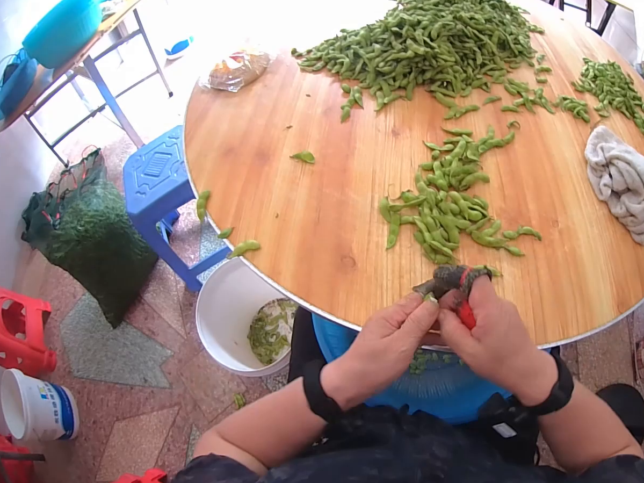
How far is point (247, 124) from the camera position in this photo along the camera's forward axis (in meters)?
0.541

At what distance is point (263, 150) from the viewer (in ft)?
1.659

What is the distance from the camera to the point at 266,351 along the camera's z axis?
111.2 cm

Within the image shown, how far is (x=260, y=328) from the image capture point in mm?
1138

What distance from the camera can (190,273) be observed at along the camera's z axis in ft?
3.898

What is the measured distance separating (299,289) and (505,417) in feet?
0.902

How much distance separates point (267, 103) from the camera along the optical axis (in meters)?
0.559

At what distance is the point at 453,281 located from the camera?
0.273m

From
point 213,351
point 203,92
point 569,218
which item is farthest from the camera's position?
point 213,351

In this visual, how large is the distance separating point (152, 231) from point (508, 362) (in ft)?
3.983

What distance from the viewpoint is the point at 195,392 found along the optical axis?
43.69 inches

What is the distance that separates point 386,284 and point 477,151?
0.810 feet

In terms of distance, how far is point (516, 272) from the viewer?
0.365 m

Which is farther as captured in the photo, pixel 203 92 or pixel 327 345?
pixel 203 92

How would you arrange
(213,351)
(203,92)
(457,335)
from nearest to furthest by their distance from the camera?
(457,335) → (203,92) → (213,351)

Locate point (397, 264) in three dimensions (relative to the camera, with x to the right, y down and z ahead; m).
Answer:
(0.092, 0.028, 0.397)

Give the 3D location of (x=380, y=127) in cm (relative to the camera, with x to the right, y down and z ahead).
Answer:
(8.7, -18.1, 49.5)

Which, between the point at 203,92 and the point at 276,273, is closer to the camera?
the point at 276,273

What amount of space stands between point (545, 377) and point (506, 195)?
27.2cm

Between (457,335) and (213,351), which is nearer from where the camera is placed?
(457,335)

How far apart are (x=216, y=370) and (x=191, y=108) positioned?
92.2cm

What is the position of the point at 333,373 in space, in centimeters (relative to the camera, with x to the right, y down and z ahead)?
(0.6, 12.3, 29.3)

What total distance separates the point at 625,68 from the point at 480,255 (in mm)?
813
